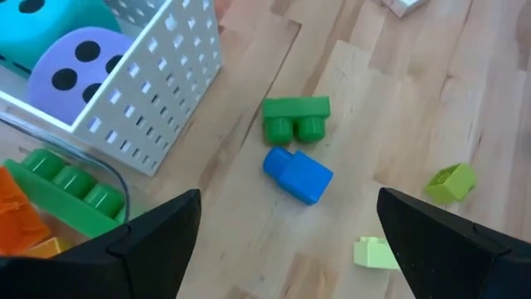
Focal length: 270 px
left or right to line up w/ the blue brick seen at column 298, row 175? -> right
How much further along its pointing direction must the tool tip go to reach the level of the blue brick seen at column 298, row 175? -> 5 in
